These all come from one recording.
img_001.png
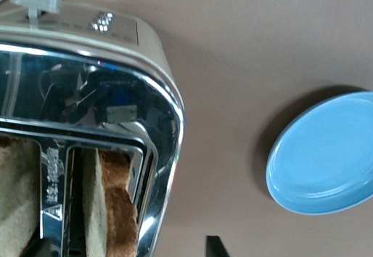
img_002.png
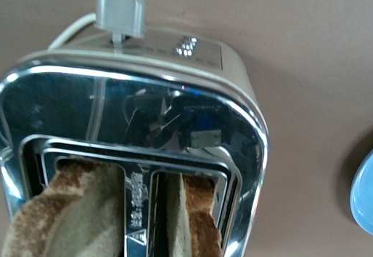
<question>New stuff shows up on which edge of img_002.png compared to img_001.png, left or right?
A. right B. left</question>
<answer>B</answer>
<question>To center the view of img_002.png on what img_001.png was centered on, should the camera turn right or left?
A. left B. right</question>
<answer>B</answer>
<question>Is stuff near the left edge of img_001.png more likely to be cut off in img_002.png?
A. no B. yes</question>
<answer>A</answer>
